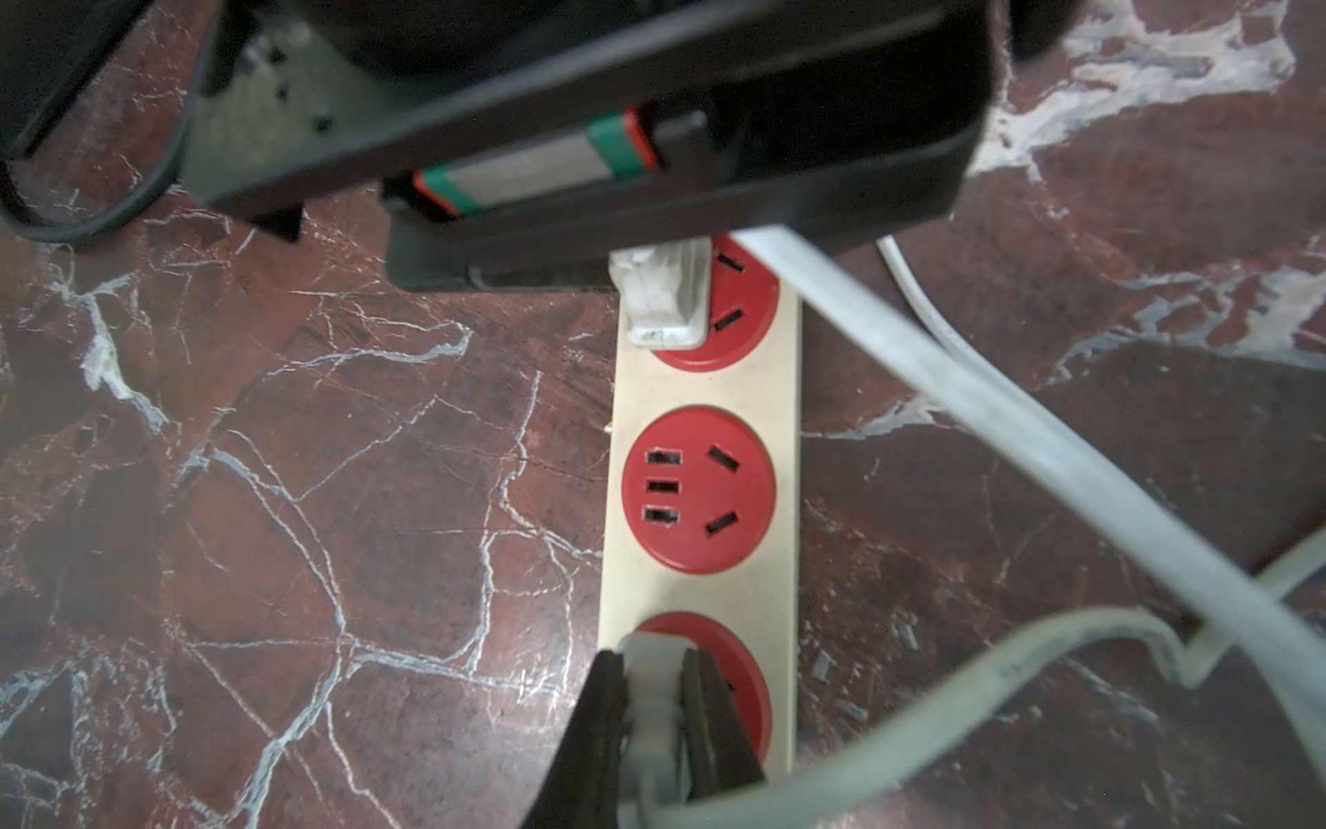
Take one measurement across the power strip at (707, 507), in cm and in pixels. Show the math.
True span ≈ 4.7 cm
Endpoints: (606, 506), (798, 509)
Span in pixels = √((798 − 606)² + (509 − 506)²) = 192 px
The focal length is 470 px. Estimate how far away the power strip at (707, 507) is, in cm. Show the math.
Depth = focal length × true span ÷ span in pixels = 470 × 4.7 ÷ 192 = 11.5 cm
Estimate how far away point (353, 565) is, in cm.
16.6
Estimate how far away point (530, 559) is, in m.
0.15
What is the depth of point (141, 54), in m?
0.24
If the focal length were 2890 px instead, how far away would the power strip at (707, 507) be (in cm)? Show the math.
Depth = focal length × true span ÷ span in pixels = 2890 × 4.7 ÷ 192 = 70.7 cm
